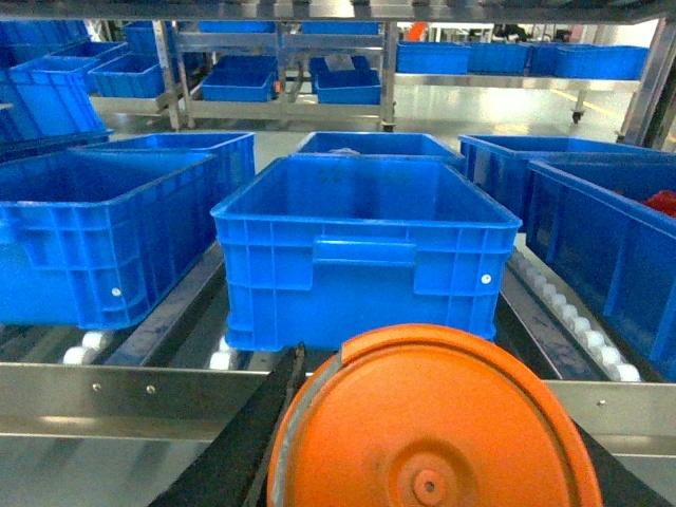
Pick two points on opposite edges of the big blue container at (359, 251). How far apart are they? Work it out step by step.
Actual size ≈ 29.8 cm
Opposite edges: (224, 253), (511, 249)
Size in pixels = sqrt((511 - 224)^2 + (253 - 249)^2) = 287 px
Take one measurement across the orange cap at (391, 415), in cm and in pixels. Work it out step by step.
Actual size ≈ 4.3 cm
Opposite edges: (285, 415), (566, 415)
Size in pixels = 566 - 285 = 281 px
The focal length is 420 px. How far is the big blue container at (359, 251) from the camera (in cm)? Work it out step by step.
Distance from the camera = focal length * actual size / size in pixels = 420 * 29.8 / 287 = 43.6 cm
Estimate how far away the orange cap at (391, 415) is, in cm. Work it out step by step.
Distance from the camera = focal length * actual size / size in pixels = 420 * 4.3 / 281 = 6.4 cm
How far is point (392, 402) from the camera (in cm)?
6.4
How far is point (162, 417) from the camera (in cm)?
45.0
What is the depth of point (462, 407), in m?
0.064
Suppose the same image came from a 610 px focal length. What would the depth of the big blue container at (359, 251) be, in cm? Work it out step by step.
Distance from the camera = focal length * actual size / size in pixels = 610 * 29.8 / 287 = 63.3 cm
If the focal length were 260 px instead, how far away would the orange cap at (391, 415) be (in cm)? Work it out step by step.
Distance from the camera = focal length * actual size / size in pixels = 260 * 4.3 / 281 = 4.0 cm
